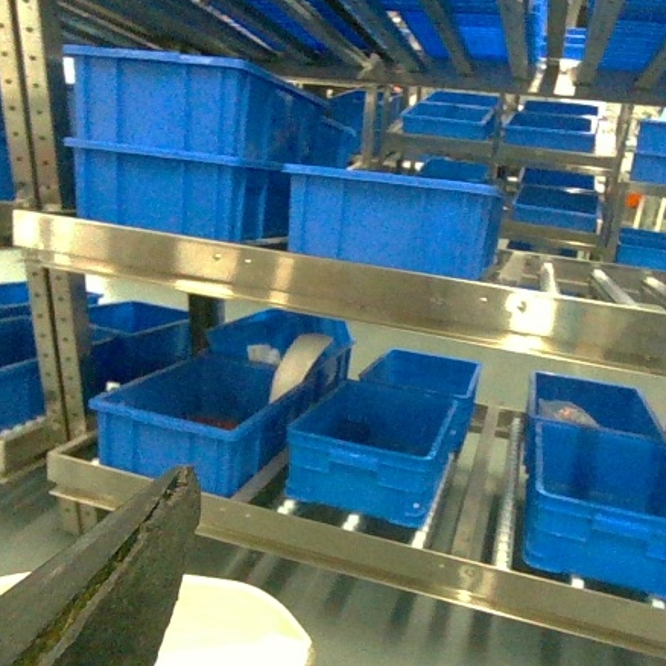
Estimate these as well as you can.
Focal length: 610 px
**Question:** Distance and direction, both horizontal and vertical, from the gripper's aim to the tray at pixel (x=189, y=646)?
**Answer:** To line the gripper up with the tray at pixel (x=189, y=646), it should move 94 mm to the left and 177 mm down.

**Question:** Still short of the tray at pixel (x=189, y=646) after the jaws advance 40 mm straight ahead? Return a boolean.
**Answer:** True

